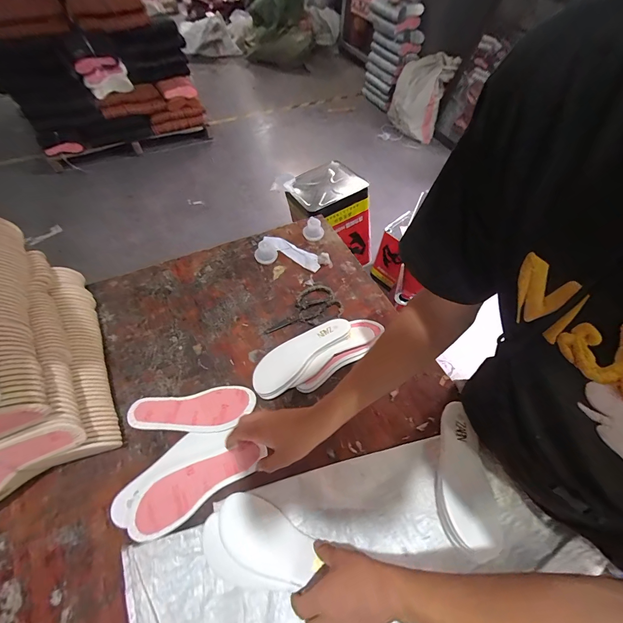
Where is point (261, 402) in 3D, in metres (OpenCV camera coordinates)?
(-0.093, 0.169, 0.588)

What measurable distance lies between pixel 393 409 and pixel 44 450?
1.791 ft

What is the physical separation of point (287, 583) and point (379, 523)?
0.515ft

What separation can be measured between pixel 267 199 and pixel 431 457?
6.706 feet

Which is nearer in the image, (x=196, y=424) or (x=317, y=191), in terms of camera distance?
(x=196, y=424)

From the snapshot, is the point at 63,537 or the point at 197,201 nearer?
the point at 63,537

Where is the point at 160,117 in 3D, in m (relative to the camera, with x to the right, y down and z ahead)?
(-1.099, -1.414, 2.300)

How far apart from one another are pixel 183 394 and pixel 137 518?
0.20 meters

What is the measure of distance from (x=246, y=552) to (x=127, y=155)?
267.3cm

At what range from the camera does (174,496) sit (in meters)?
0.49

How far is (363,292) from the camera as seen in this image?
2.466ft

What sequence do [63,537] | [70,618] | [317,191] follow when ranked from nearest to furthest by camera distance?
[70,618], [63,537], [317,191]

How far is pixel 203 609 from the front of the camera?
0.42 meters

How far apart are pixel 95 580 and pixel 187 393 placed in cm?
27.7

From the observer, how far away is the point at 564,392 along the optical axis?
0.25 metres

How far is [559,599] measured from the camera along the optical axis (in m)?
0.26

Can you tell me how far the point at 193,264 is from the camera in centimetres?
76.5

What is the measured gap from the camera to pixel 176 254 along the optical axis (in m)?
2.00

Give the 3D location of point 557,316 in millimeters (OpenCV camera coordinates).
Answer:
(178, 4, 228)

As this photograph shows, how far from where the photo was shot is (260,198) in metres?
2.24

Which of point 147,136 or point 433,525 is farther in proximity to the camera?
point 147,136

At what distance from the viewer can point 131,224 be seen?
188.4cm

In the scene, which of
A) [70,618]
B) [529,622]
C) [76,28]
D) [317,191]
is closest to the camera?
[529,622]
